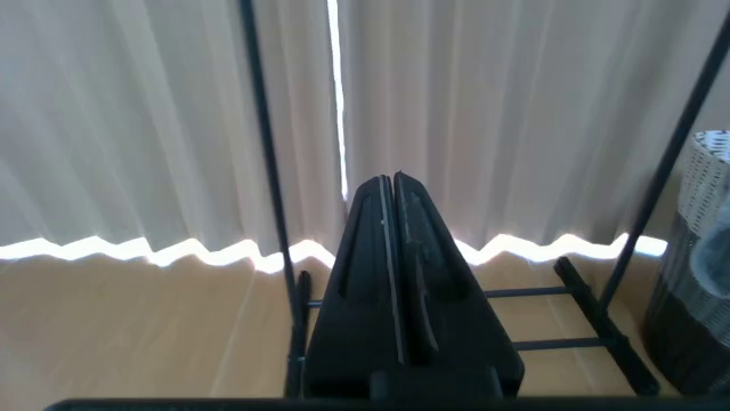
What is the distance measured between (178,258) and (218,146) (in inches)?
17.62

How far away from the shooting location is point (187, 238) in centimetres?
123.3

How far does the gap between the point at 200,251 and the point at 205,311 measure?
0.828 ft

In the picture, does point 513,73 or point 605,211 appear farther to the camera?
point 605,211

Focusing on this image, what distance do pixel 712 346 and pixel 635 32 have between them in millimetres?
664

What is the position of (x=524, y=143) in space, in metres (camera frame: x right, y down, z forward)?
(0.429, -0.169, 0.988)

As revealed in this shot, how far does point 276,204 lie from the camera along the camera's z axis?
2.379ft

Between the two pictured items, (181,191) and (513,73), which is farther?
(181,191)

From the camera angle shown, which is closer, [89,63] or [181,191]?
[89,63]

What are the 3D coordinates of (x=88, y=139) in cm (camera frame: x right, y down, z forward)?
(-74.0, -18.2, 100.0)

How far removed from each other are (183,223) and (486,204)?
94.5 centimetres

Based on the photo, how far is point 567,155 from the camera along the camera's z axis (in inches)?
38.79

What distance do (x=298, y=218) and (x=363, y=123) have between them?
38.0 centimetres

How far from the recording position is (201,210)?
1134mm

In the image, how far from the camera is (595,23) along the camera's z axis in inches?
31.93

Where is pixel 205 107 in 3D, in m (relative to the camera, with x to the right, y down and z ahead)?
(-0.398, -0.253, 0.948)

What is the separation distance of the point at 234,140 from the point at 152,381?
62.3cm

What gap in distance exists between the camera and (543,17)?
0.811 metres

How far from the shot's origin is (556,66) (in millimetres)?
871

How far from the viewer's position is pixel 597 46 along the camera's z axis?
0.834 metres

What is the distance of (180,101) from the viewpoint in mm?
920
